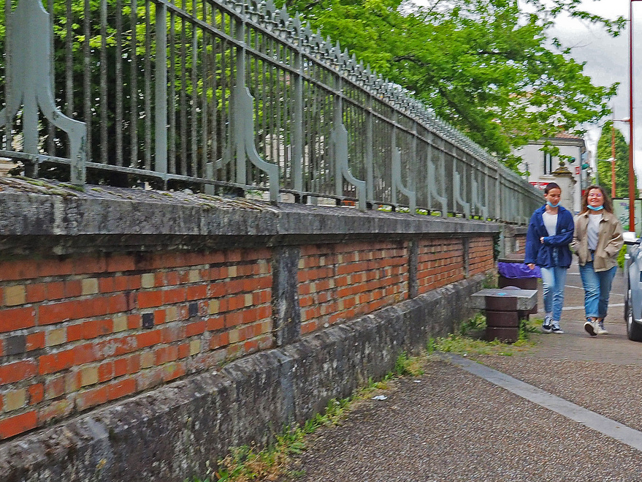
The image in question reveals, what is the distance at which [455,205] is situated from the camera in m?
12.8

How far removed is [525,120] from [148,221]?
19.7 m

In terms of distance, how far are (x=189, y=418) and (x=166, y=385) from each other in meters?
0.17

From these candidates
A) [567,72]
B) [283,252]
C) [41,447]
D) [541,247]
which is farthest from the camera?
[567,72]

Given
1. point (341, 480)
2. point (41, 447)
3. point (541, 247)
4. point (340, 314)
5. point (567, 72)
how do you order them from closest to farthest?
point (41, 447)
point (341, 480)
point (340, 314)
point (541, 247)
point (567, 72)

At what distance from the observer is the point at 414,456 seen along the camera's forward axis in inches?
195

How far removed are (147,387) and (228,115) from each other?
71.6 inches

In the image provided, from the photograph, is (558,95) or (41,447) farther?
(558,95)

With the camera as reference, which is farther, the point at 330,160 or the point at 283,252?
the point at 330,160

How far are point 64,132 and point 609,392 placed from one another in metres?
4.95

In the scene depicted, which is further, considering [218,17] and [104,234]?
[218,17]

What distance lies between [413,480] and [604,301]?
7.67 meters

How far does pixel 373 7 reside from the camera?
15.8 meters

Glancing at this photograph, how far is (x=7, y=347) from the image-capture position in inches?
114

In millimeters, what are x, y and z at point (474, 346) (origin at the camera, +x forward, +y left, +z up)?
(9446, -1519, -1040)

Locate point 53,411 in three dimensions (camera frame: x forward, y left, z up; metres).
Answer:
(3.15, 0.89, -0.57)

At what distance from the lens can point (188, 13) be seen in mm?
4349

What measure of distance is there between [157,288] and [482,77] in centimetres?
1626

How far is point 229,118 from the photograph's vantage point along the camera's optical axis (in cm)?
506

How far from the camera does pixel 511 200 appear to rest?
21877 mm

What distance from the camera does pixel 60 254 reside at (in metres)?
3.14

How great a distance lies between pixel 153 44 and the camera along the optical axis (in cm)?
409

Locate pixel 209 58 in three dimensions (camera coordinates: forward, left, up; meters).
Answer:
(4.70, 0.56, 0.91)
